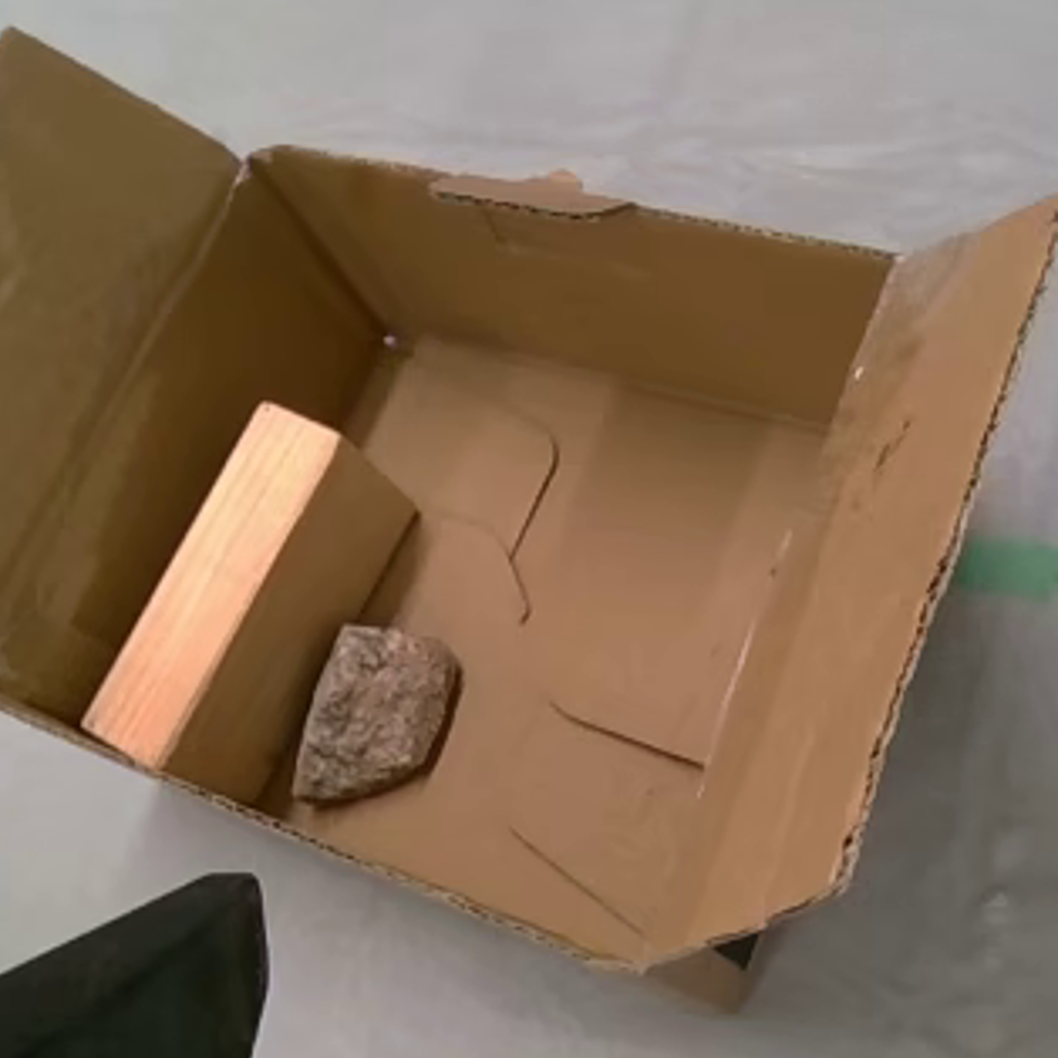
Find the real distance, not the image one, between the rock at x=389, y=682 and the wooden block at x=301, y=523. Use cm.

5.5cm or so.

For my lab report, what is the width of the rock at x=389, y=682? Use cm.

About 4.1cm, judging by the image.

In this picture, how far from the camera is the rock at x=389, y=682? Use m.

Depth: 0.408m.

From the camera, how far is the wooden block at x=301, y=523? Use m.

About 0.396m.

